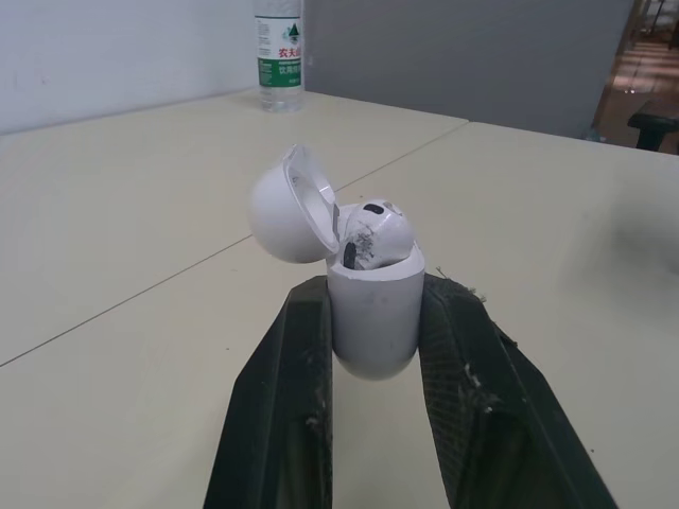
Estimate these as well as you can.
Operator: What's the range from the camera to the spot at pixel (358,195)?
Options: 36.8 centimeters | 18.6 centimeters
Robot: 36.8 centimeters
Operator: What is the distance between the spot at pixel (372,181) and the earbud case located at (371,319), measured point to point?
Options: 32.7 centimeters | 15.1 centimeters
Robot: 32.7 centimeters
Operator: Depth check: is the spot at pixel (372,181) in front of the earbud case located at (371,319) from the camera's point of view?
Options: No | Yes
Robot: No
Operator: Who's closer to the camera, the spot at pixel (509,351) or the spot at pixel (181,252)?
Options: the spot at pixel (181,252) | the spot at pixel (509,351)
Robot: the spot at pixel (509,351)
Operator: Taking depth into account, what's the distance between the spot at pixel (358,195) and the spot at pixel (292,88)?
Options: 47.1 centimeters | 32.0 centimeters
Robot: 32.0 centimeters
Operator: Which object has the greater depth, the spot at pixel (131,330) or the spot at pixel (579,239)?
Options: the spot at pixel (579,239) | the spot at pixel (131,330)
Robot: the spot at pixel (579,239)
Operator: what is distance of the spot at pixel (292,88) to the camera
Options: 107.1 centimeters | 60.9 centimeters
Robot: 60.9 centimeters
